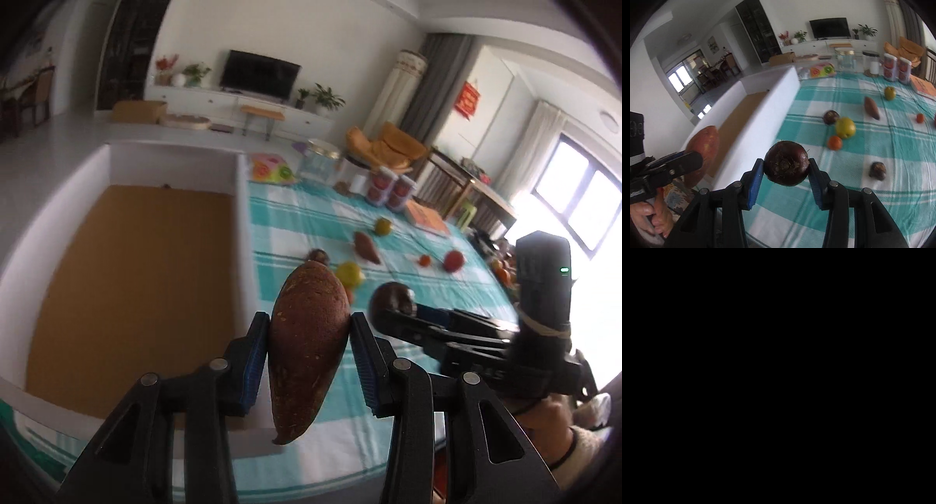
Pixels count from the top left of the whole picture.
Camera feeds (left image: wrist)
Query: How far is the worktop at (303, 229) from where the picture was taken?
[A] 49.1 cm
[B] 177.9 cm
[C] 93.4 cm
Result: A
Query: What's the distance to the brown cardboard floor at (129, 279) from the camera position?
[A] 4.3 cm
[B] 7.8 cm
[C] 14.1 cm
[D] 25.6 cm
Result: D
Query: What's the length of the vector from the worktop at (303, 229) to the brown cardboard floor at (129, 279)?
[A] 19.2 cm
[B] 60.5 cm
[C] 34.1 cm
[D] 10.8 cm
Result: C
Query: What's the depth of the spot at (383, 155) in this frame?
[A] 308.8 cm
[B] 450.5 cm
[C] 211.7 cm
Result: C
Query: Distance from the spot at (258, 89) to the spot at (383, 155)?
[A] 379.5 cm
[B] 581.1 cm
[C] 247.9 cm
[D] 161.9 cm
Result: D
